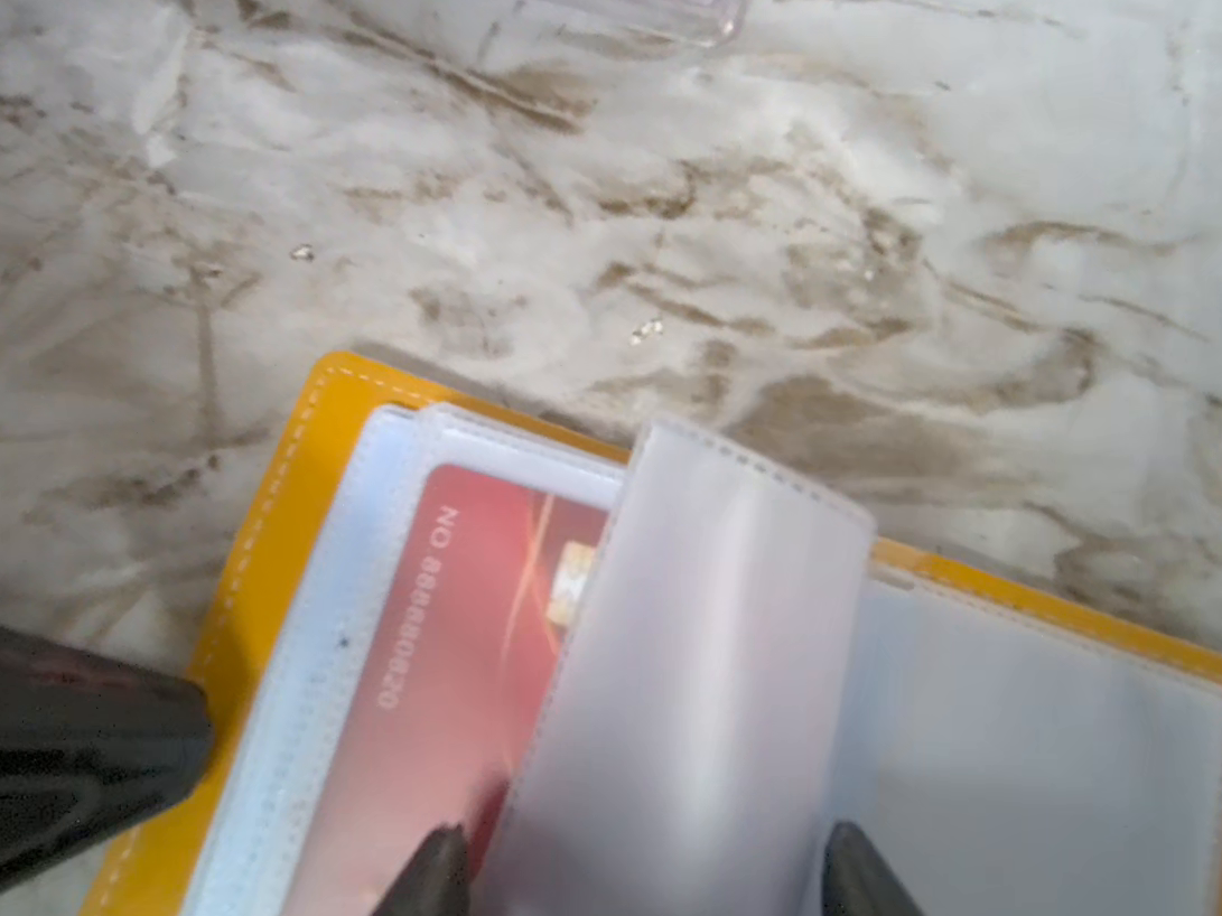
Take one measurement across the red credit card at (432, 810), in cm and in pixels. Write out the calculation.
Actual size: about 2.3 cm
Edge pixels: (328, 775), (490, 830)
Apparent size = sqrt((490 - 328)^2 + (830 - 775)^2) = 171 px
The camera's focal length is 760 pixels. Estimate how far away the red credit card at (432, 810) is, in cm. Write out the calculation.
Depth = focal length * actual size / apparent size = 760 * 2.3 / 171 = 10.2 cm
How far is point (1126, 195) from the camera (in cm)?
13.2
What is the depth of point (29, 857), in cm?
9.6
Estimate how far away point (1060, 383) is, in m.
0.124
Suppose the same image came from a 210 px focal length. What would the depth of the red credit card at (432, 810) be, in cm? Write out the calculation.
Depth = focal length * actual size / apparent size = 210 * 2.3 / 171 = 2.8 cm
